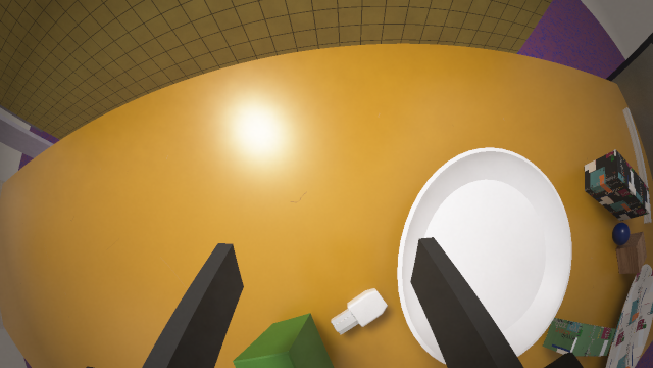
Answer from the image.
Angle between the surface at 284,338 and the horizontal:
90 degrees
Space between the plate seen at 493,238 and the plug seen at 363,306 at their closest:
1.2 centimeters
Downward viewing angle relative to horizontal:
74 degrees
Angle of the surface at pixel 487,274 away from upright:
90 degrees
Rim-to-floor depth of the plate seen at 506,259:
1.7 centimeters
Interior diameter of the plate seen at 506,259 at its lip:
15.8 centimeters
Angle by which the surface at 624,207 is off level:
90 degrees
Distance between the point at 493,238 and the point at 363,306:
10.9 centimeters
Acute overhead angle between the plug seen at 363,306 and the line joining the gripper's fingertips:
33 degrees
